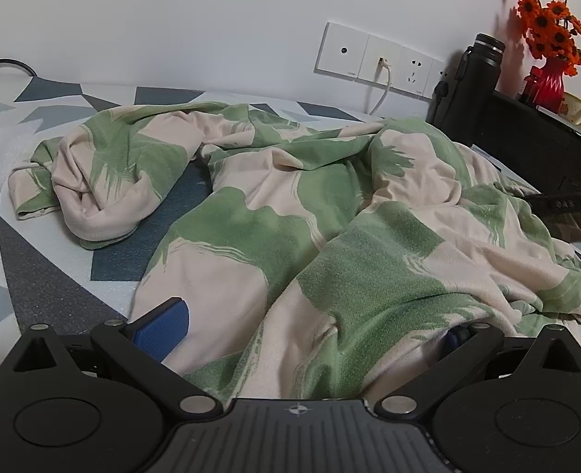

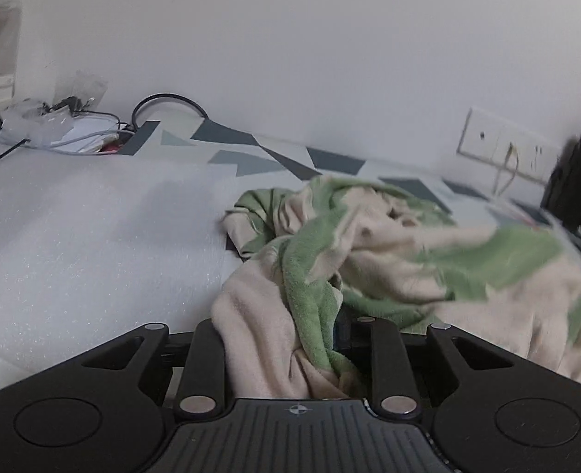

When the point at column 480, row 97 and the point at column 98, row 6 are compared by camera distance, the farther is the point at column 480, row 97.
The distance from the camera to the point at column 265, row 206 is 0.271 m.
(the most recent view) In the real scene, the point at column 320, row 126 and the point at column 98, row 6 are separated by 0.470 m, point to point.
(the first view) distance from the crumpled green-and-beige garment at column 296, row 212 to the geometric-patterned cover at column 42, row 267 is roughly 0.158 m
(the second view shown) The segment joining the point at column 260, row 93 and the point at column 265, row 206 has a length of 0.342 m.
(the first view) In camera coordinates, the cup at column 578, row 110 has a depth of 0.508 m.
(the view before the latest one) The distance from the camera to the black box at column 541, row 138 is 0.543 m.
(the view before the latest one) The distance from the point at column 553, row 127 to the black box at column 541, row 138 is 0.037 m.
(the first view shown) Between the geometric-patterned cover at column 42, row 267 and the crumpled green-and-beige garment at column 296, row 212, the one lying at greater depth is the crumpled green-and-beige garment.
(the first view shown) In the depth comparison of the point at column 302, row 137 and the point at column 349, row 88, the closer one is the point at column 302, row 137.
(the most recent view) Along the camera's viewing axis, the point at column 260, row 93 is 0.538 m out.
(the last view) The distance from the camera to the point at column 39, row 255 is 0.193 m.
